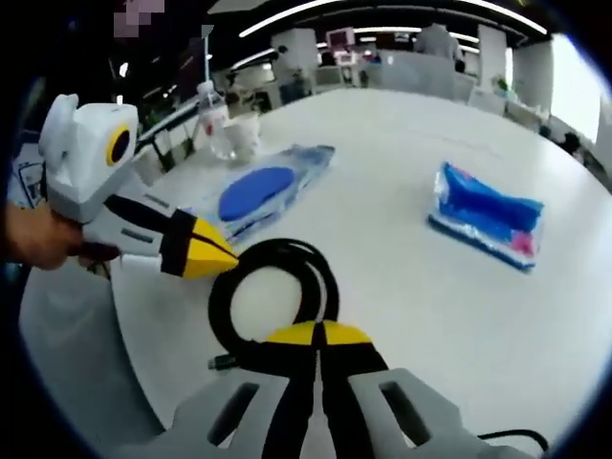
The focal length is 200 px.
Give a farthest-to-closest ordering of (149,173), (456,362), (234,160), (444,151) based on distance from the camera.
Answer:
(149,173) → (234,160) → (444,151) → (456,362)

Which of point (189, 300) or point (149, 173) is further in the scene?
point (149, 173)

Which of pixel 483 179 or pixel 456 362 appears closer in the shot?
pixel 456 362

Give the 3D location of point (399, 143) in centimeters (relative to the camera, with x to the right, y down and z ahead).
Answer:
(14.4, -15.1, 30.2)

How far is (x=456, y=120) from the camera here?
0.388 m

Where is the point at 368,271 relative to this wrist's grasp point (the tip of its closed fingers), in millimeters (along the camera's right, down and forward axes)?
(31, -25, 27)

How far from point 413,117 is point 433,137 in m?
0.144

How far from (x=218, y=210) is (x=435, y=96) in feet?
4.012

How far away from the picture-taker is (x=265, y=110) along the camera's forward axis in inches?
143.70

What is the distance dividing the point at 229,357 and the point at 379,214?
0.181 m

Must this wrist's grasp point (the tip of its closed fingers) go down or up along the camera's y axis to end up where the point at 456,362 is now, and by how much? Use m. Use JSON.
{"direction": "down", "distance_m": 0.032}

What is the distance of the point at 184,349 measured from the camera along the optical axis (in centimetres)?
12.5

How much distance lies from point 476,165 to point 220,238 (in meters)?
0.362

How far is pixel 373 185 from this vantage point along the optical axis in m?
0.230

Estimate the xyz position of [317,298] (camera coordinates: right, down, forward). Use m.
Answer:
(0.002, 0.048, 0.142)

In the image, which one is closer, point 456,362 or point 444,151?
point 456,362

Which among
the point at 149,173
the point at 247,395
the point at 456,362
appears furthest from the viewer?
the point at 149,173

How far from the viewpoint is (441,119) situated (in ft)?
1.302

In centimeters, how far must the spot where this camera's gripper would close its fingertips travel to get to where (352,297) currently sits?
2.3

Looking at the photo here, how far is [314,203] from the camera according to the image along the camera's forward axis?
0.224 m

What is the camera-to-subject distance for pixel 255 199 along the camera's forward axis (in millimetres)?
232

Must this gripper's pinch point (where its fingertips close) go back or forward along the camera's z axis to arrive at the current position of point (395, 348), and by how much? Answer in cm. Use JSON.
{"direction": "back", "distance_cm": 1.8}

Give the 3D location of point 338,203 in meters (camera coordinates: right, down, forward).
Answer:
(0.026, -0.032, 0.217)

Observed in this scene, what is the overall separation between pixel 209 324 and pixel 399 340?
14.6 cm

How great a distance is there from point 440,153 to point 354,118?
250 millimetres

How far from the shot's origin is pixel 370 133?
34.9cm

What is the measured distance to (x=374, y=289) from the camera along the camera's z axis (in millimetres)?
143
